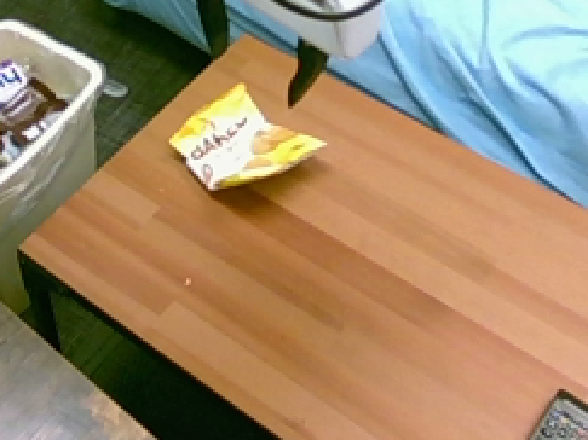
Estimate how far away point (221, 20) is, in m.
0.82
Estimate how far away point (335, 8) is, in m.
0.68
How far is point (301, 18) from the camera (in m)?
0.72
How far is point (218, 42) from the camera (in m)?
0.84
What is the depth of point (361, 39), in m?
0.70
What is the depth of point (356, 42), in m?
0.70
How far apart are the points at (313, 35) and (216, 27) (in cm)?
12.4
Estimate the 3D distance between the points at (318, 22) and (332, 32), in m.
0.01
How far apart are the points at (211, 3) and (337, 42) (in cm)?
14.3
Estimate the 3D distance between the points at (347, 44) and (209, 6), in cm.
15.7
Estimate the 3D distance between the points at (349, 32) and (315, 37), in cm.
4.0
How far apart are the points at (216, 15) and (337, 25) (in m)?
0.15
